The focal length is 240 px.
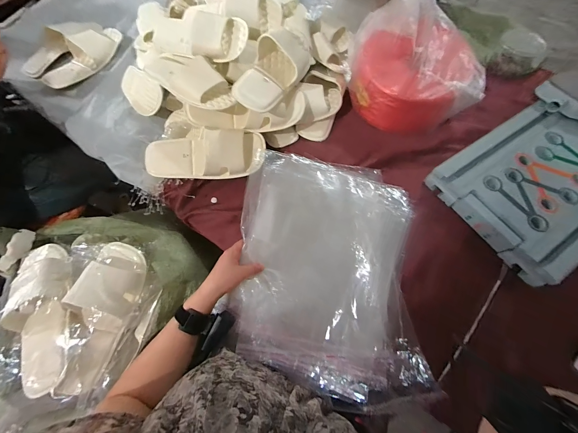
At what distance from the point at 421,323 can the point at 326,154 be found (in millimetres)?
449

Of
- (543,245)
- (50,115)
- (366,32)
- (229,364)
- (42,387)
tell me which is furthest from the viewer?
(50,115)

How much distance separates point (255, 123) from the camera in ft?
1.886

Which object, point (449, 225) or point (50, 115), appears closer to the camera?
point (449, 225)

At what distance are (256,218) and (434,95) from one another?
49.1cm

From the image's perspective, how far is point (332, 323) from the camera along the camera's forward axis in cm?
45.5

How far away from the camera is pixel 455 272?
1.621 ft

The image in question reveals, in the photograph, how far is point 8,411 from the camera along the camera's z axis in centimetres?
42.3

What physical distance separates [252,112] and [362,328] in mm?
507

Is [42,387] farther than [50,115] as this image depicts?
No

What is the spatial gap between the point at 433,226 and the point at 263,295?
0.396m

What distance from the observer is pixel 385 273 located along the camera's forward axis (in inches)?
19.52

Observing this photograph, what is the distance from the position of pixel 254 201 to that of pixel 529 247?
0.569 metres

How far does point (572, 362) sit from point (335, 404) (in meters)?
0.517

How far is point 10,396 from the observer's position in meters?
0.441

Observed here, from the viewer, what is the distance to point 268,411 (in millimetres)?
287

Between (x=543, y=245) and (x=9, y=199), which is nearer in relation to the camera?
(x=543, y=245)

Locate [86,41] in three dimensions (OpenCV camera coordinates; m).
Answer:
(-0.649, -0.561, 0.782)

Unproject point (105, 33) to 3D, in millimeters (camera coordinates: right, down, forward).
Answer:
(-613, -610, 813)

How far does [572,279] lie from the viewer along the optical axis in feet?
2.473

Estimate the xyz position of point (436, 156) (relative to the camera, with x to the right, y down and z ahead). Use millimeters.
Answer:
(362, -148, 597)

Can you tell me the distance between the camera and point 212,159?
55.9cm

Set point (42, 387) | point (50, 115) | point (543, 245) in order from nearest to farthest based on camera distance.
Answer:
1. point (42, 387)
2. point (543, 245)
3. point (50, 115)
